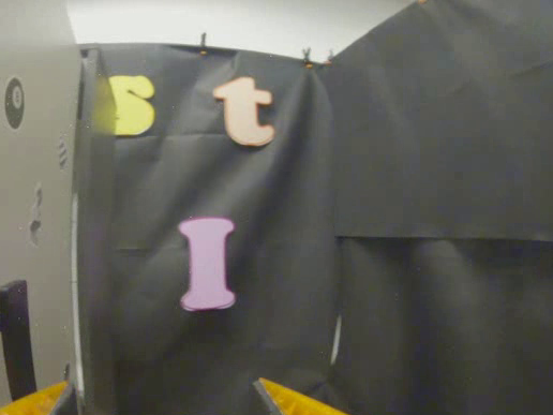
How far back from the lens is the surface at (293,245)? 112 cm
How far back from the lens is the surface at (159,334)? 95 cm
How far back from the lens is the surface at (331,265)? 115 cm
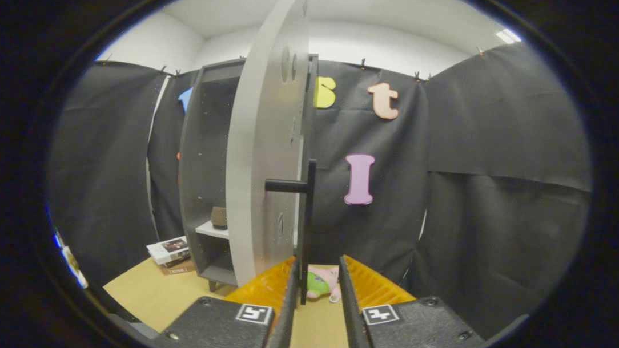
How far back from the lens is the orange basket @ (374,283)? 9 cm
How far back from the lens is the surface at (342,164)? 101 cm
How far back from the lens is the brown shoe @ (219,217)? 54 cm
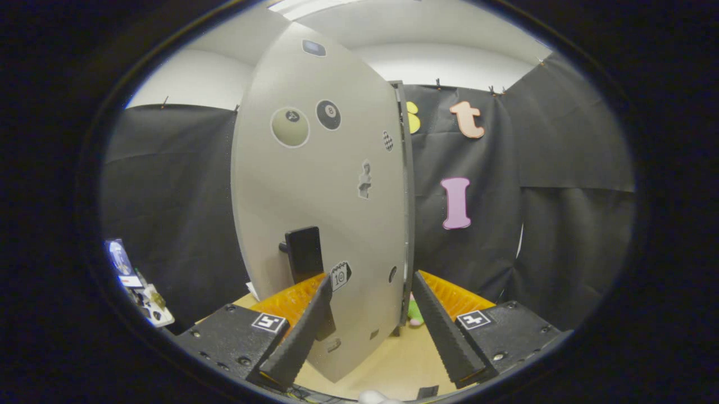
How far back from the lens is the surface at (498,235)? 87 cm
How far back from the lens is the surface at (413,83)? 86 cm
How far back from the lens is the surface at (409,344)? 47 cm
